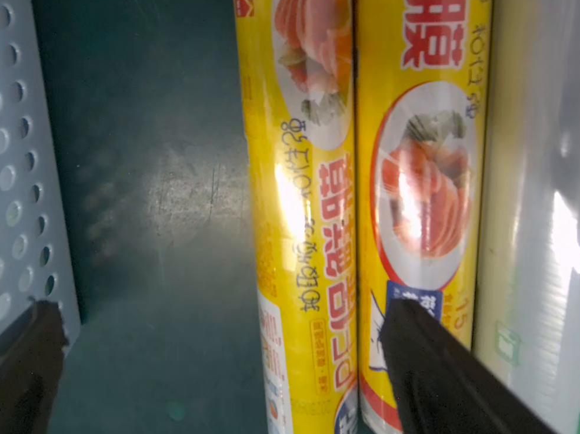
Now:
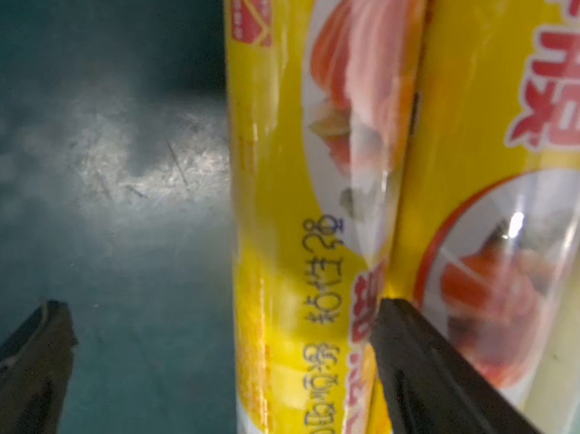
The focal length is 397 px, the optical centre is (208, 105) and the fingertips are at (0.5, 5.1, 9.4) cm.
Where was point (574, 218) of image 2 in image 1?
[457, 120]
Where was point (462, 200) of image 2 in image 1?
[385, 111]
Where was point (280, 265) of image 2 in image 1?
[271, 159]
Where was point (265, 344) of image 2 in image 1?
[267, 223]
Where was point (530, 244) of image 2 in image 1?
[430, 136]
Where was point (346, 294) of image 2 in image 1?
[313, 177]
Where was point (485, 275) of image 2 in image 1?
[405, 163]
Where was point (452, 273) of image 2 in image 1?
[387, 166]
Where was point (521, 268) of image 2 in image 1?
[427, 155]
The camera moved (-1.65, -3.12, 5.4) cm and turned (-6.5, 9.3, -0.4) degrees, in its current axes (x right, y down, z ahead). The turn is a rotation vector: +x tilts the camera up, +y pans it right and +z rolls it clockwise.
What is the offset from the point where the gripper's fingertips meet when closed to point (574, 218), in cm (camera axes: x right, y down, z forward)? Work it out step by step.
In image 1: (457, 120)
Lens distortion: small
Corrected for the turn = (457, 120) rotated by (6.5, -9.3, 0.4) degrees = (375, 77)
Shift in x = 375 − 574 = -199 px
Pixels from centre = 375 − 208 = 167 px
Depth = (focal length × move right − pixels from centre × move ahead) / shift = (397 × (-1.65) − 167 × 5.4) / (-199) = (-655.05 − 901.8) / (-199) = -1556.85 / (-199) = 7.8 cm
Right of the camera = (x − centre x) × depth / focal length = (574 − 208) × 7.8 / 397 = 7.2 cm
Down from the camera = (y − centre y) × depth / focal length = (218 − 105) × 7.8 / 397 = 2.2 cm
Offset = (right, down, depth) − fingertips = (7.2, 2.2, 7.8) − (0.5, 5.1, 9.4) = (6.7, -2.9, -1.6) cm
Would the fingertips close on that exact spot? no
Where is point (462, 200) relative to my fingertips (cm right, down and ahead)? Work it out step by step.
In image 1: (385, 111)
Lens distortion: small
Corrected for the turn = (385, 111) rotated by (6.5, -9.3, 0.4) degrees = (313, 68)
Shift in x = 313 − 462 = -149 px
Pixels from centre = 313 − 208 = 105 px
Depth = (focal length × move right − pixels from centre × move ahead) / shift = (397 × (-1.65) − 105 × 5.4) / (-149) = (-655.05 − 567) / (-149) = -1222.05 / (-149) = 8.2 cm
Right of the camera ≈ 5.2 cm
Down from the camera ≈ 1.8 cm
Offset = (right, down, depth) − fingertips = (5.2, 1.8, 8.2) − (0.5, 5.1, 9.4) = (4.7, -3.3, -1.2) cm
Would the fingertips close on that exact spot? no
